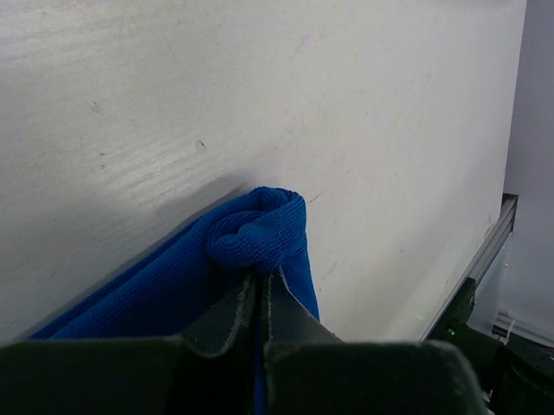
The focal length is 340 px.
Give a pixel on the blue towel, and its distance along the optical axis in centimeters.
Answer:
(260, 232), 13.2 centimeters

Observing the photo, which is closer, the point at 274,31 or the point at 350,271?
the point at 274,31

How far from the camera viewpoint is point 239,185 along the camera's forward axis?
0.516 ft

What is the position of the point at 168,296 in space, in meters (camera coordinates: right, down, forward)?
(-0.045, 0.034, 0.133)

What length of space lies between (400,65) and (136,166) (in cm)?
19.2

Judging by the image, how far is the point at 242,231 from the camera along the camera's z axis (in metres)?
0.131

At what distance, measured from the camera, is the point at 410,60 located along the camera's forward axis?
0.238 meters

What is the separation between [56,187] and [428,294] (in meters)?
0.381

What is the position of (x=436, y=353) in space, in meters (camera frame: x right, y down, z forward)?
(0.015, 0.014, 0.033)

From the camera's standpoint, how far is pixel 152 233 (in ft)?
0.436

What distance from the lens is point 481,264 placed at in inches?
20.22

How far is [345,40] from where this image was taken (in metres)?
0.186

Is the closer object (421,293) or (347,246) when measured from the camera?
(347,246)

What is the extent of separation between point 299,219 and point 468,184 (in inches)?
12.90

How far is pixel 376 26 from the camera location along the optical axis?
201mm

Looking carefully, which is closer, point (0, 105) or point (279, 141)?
point (0, 105)

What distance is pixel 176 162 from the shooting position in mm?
133

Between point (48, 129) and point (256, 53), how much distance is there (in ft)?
0.287
